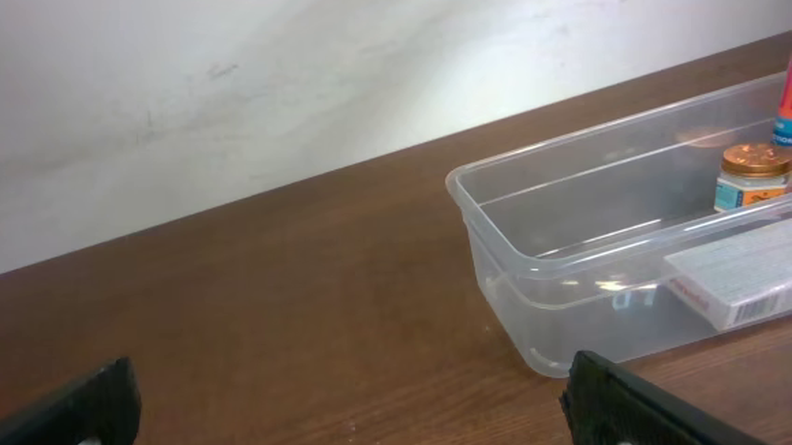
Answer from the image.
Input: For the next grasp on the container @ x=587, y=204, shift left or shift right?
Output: Right.
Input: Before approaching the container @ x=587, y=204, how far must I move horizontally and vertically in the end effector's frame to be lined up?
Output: Right: 7.2 inches; down: 2.7 inches.
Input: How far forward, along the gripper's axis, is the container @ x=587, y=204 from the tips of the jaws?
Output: 9.8 inches.
